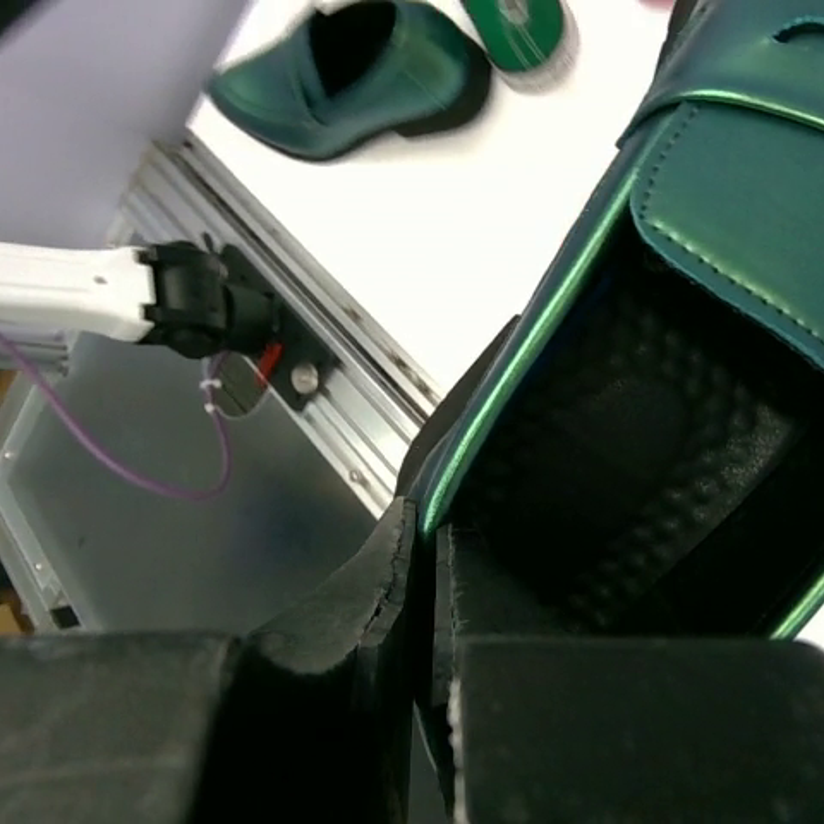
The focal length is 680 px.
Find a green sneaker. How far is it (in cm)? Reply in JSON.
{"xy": [531, 35], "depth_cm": 48.5}
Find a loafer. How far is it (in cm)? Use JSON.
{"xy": [368, 69], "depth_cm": 51.9}
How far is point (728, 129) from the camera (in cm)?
11.8
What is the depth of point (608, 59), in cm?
50.3
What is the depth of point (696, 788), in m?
0.029
